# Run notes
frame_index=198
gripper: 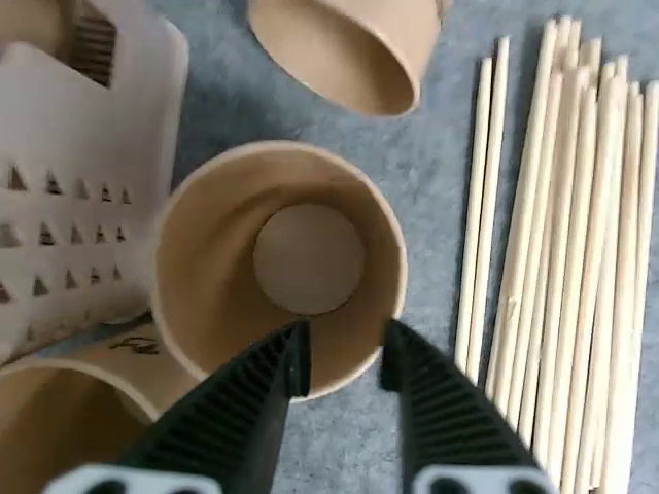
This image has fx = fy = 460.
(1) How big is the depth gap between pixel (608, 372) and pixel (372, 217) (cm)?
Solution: Approximately 4.9 cm.
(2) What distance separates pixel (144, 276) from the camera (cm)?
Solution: The camera is 20.8 cm from pixel (144, 276).
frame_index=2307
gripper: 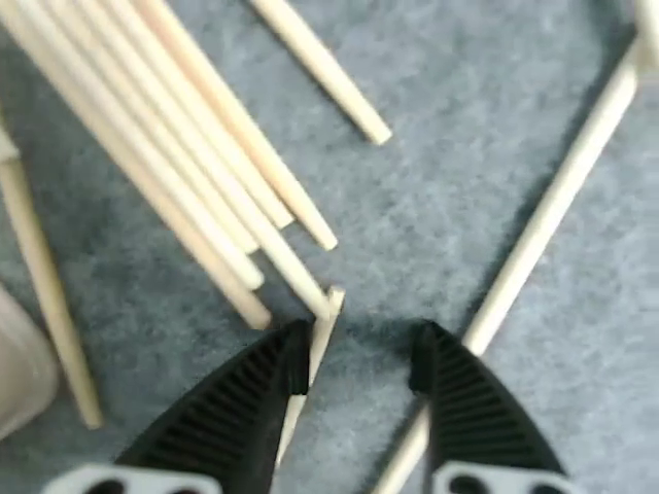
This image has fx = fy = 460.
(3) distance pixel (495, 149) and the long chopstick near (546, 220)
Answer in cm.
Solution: I'd say 1.9 cm.
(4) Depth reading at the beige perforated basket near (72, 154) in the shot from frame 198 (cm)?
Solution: Roughly 14.8 cm.
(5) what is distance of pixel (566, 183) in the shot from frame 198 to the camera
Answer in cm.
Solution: I'd estimate 21.0 cm.
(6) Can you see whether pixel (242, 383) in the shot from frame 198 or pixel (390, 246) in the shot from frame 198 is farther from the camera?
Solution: It's pixel (390, 246) in the shot from frame 198.
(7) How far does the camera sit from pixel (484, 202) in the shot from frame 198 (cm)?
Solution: Roughly 21.3 cm from the viewpoint.
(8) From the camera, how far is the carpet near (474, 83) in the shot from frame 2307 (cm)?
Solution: I'd estimate 10.0 cm.
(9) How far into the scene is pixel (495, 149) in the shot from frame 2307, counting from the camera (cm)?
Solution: Around 10.4 cm.
